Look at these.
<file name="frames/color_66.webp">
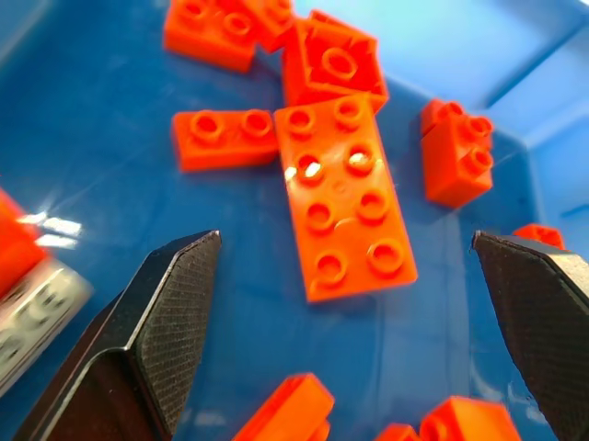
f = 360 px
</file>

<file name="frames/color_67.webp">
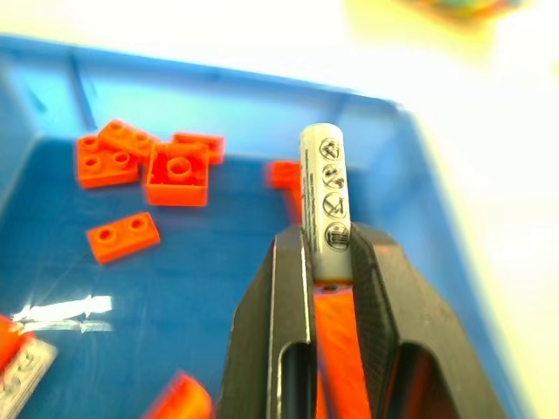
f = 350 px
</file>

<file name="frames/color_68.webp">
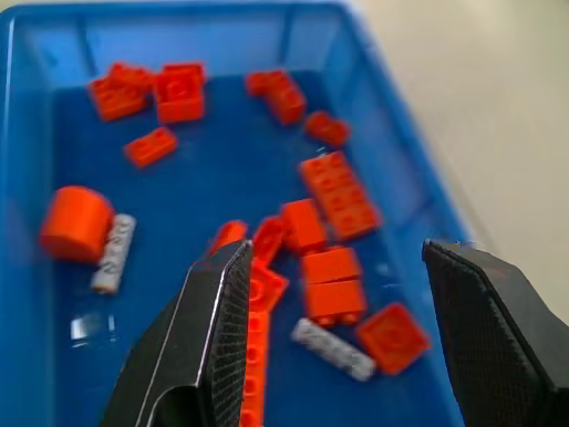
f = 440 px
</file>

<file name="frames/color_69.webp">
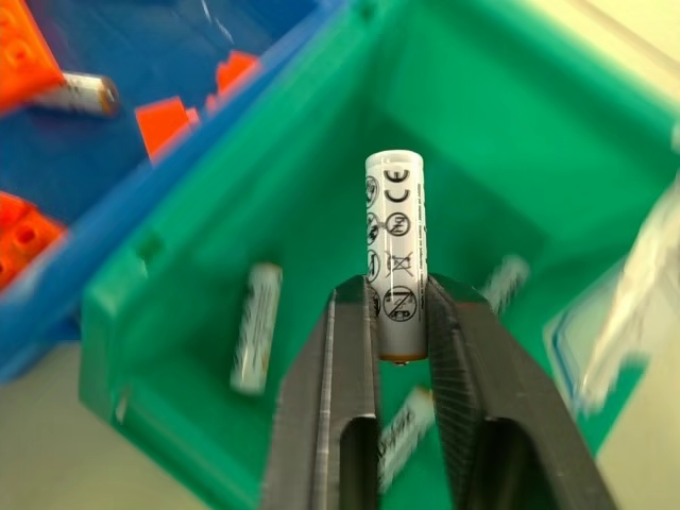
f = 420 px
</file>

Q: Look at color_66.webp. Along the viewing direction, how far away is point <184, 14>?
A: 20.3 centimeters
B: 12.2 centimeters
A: B: 12.2 centimeters
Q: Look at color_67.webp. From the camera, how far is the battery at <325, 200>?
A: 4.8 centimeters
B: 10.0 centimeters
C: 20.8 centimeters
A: B: 10.0 centimeters
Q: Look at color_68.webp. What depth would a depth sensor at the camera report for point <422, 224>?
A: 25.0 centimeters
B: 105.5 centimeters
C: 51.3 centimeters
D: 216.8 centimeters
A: A: 25.0 centimeters
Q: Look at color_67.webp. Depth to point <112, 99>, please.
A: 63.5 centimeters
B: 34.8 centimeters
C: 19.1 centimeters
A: C: 19.1 centimeters
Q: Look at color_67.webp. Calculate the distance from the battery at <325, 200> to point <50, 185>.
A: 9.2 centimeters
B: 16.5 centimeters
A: B: 16.5 centimeters
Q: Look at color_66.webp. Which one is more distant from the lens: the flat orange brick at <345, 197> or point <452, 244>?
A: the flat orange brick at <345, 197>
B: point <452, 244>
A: B: point <452, 244>
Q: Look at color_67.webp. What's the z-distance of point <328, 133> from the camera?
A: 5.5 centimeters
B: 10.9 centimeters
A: B: 10.9 centimeters
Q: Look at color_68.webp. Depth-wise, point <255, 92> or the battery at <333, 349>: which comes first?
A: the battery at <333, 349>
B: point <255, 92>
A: A: the battery at <333, 349>
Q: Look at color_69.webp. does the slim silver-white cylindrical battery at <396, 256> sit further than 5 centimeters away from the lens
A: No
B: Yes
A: B: Yes
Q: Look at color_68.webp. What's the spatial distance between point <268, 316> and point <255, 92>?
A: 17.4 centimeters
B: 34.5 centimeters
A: A: 17.4 centimeters
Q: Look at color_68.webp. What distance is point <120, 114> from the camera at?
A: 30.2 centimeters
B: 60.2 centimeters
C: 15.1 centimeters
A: A: 30.2 centimeters
